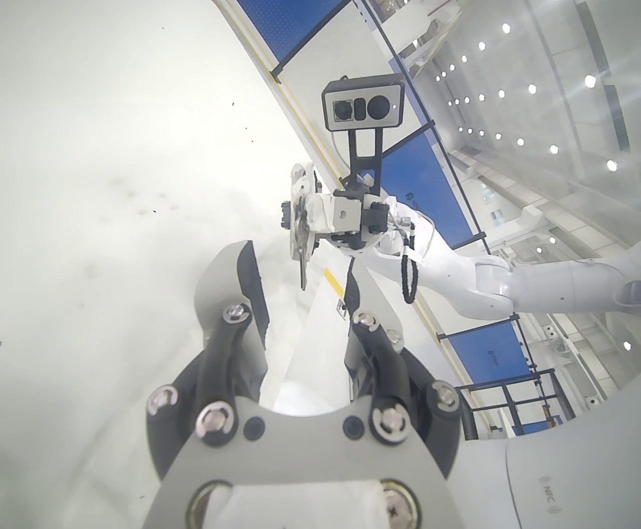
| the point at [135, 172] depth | 20.6 cm. |
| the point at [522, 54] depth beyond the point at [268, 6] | 139.6 cm. |
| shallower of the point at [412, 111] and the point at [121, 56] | The point at [121, 56]. |
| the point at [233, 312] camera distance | 8.5 cm. |
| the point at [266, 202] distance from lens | 36.5 cm. |
